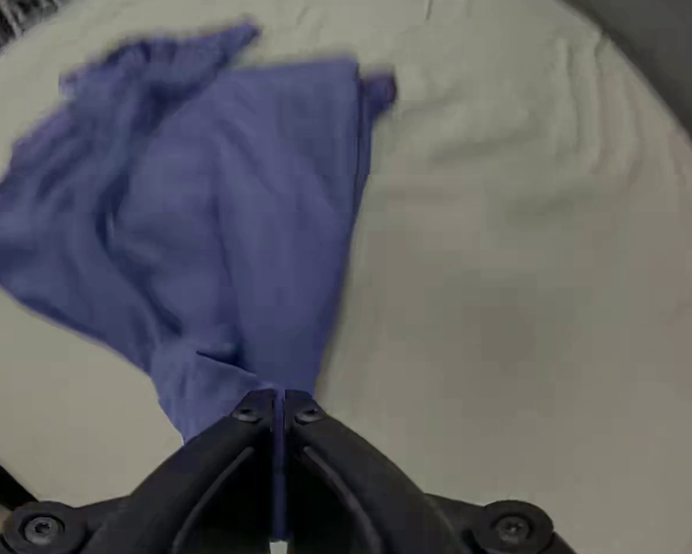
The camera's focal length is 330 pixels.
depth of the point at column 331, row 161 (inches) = 10
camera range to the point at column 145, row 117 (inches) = 11
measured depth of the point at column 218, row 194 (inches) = 9
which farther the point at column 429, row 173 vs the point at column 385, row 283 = point at column 429, row 173
